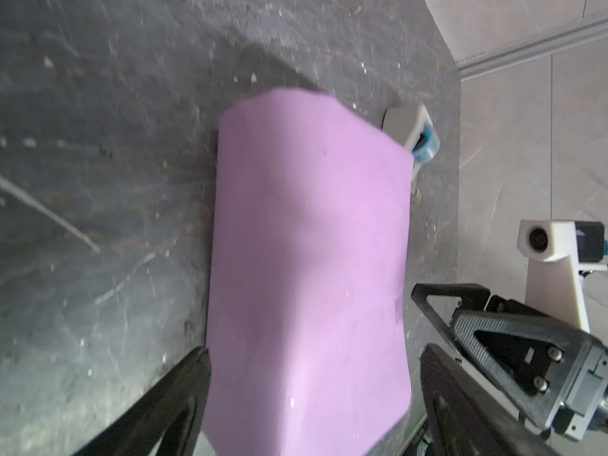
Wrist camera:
Is the spot at pixel 82,75 nearer to the camera than the spot at pixel 556,68, or the other way round?
spot at pixel 82,75
Is the spot at pixel 363,111 nearer to the camera than the spot at pixel 98,234, or the other way round?
spot at pixel 98,234
Is the spot at pixel 212,352 nearer to the camera than the paper at pixel 307,257, or the other way round?
paper at pixel 307,257
Is the spot at pixel 73,319 nearer to the camera than the spot at pixel 524,198, or the other way round?
spot at pixel 73,319
